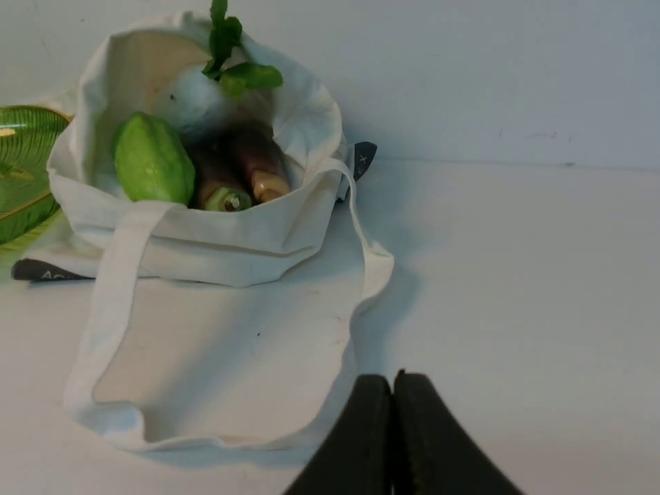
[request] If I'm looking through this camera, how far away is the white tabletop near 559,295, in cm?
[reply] approximately 39.5 cm
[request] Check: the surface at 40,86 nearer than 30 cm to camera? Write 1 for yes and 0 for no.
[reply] 0
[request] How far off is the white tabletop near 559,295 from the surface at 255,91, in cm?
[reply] approximately 24.9 cm
